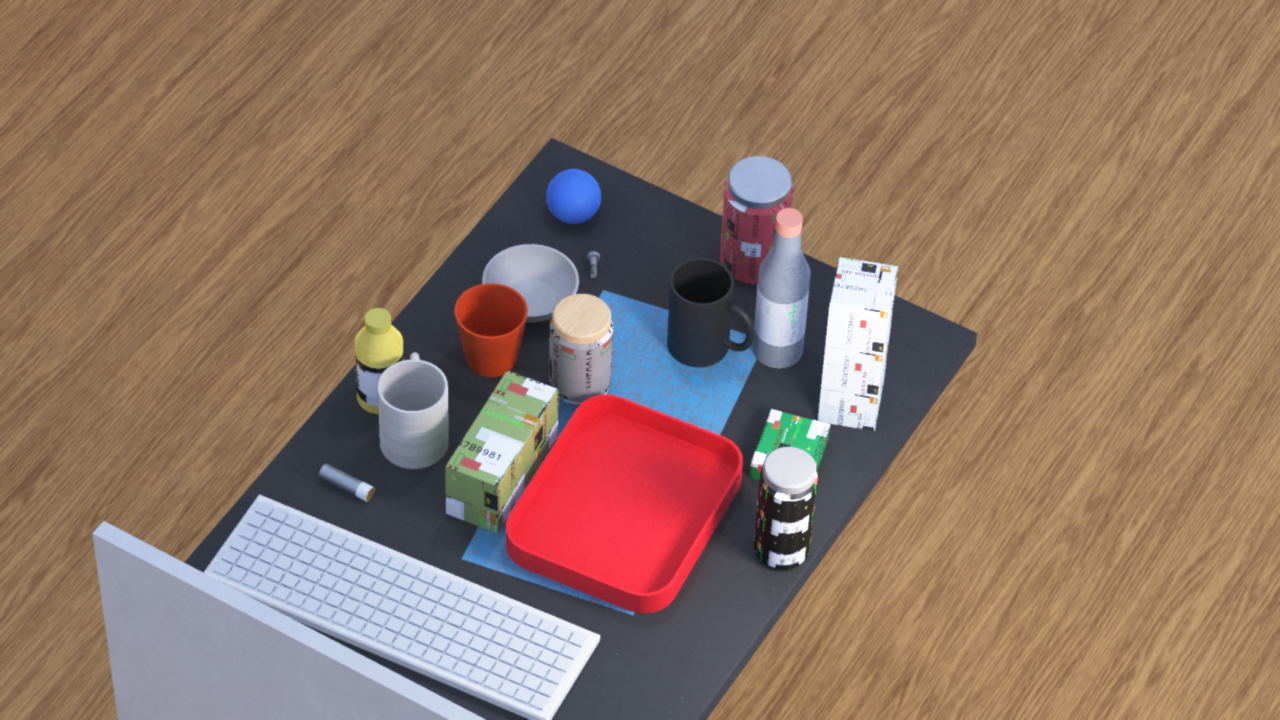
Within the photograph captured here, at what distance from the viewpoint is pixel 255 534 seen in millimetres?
4184

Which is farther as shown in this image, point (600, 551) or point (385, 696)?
point (600, 551)

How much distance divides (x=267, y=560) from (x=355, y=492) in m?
0.139

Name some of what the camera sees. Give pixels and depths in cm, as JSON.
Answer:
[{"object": "cup", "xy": [491, 327], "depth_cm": 438.5}, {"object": "jar", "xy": [581, 348], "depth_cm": 425.6}]

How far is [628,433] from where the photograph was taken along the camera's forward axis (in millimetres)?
4309

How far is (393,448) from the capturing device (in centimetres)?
425.2

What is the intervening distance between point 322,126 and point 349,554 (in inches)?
62.10

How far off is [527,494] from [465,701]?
277mm

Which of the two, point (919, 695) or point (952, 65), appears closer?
point (919, 695)

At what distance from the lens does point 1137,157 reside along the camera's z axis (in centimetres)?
563.5

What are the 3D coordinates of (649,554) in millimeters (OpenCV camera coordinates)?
(11, 220, 4195)

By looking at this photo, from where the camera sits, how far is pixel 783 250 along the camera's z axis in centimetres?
424.8

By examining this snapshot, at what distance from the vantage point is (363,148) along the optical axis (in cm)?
560.0

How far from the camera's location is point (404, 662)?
408.1 centimetres

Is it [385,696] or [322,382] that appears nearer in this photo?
[385,696]

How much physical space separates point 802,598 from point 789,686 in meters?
0.149

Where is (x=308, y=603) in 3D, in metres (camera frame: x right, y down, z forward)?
(-0.369, 0.271, 4.120)

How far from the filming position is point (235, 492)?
16.948 ft
